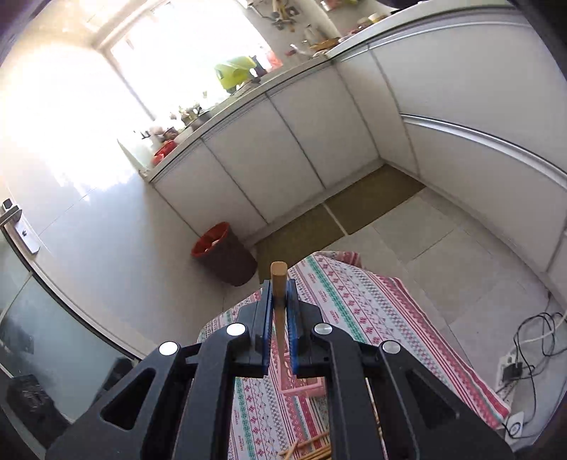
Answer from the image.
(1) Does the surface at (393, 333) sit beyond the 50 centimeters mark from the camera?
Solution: no
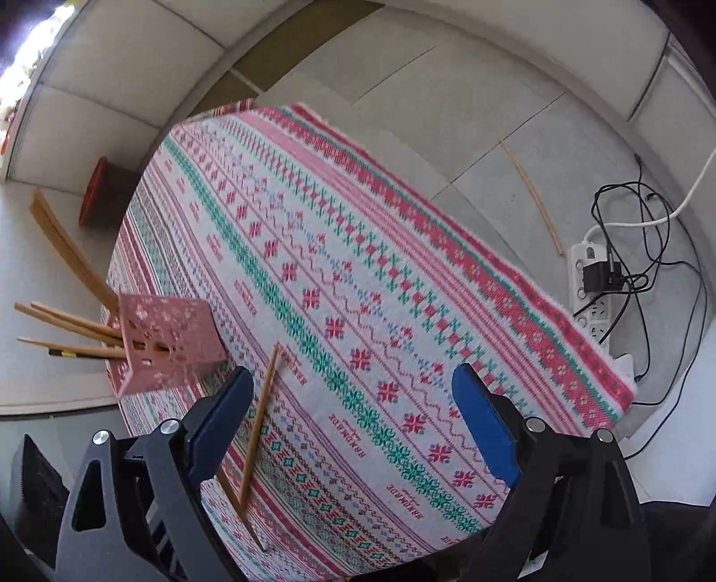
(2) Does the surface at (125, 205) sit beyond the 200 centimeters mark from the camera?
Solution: no
